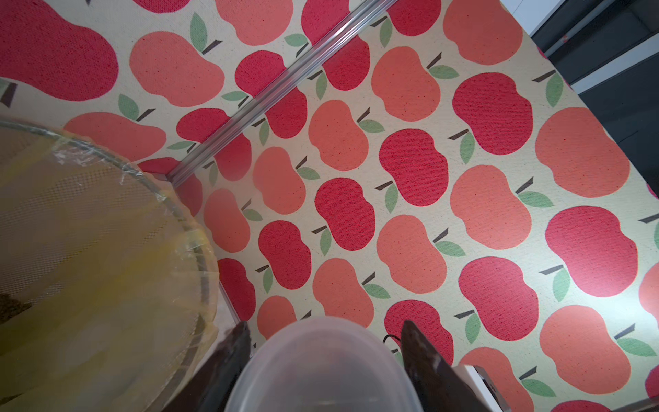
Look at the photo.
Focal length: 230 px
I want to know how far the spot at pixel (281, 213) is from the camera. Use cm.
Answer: about 65 cm
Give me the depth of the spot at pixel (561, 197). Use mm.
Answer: about 498 mm
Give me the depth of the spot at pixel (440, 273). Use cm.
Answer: about 56 cm
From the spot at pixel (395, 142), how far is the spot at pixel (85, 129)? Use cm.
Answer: about 66 cm
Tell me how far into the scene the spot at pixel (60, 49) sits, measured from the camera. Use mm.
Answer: about 333 mm
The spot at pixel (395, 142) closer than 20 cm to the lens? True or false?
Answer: false
